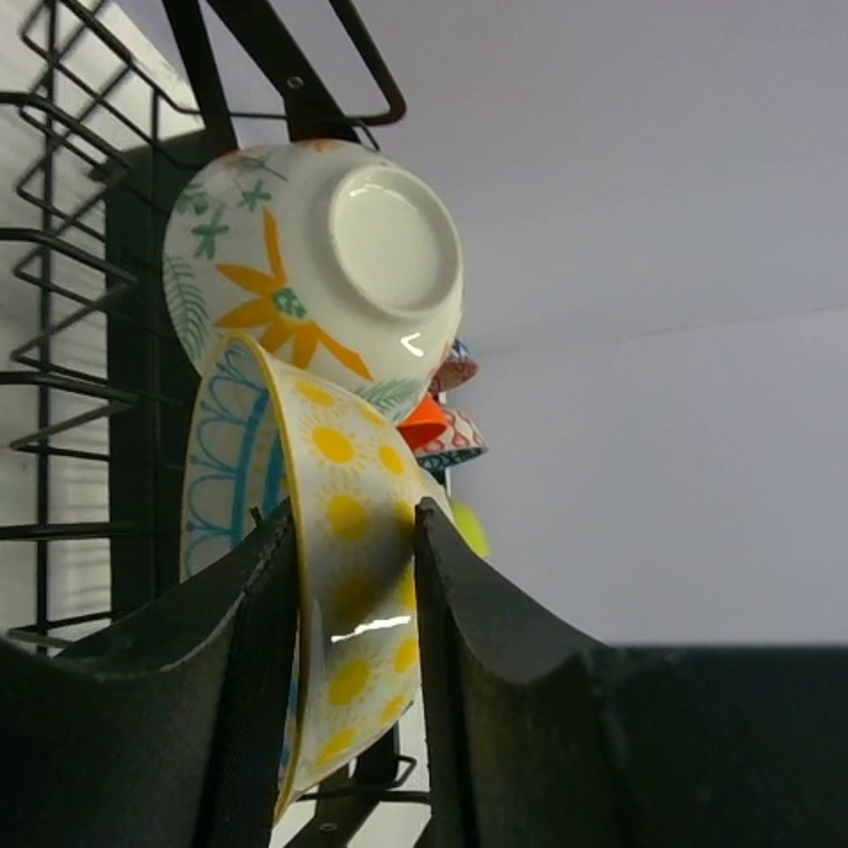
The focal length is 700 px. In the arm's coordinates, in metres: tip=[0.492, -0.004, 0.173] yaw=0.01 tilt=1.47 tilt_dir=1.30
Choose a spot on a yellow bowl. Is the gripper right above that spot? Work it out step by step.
Yellow bowl: at (341, 464)
Where the gripper would land: (352, 540)
Error right in the image ≈ -0.005 m
Error up in the image ≈ 0.016 m
Image right, in the arm's axes = (cos(yaw), sin(yaw)) = (cos(0.01), sin(0.01)) = (1.000, 0.010)
Image up, in the arm's axes = (-sin(yaw), cos(yaw)) = (-0.010, 1.000)
Move = error right × image right + error up × image up = -0.005 × (1.000, 0.010) + 0.016 × (-0.010, 1.000) = (-0.005, 0.016) m
New position = tip + move = (0.492, -0.004) + (-0.005, 0.016) = (0.487, 0.012) m
Distance to move = √((-0.005)² + 0.016²) = 0.017 m
Lined up (within 0.02 m)? 0.017 < 0.02, so yes
